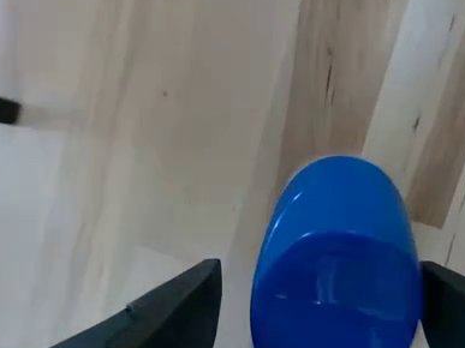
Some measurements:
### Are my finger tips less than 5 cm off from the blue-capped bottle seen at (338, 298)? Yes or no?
yes

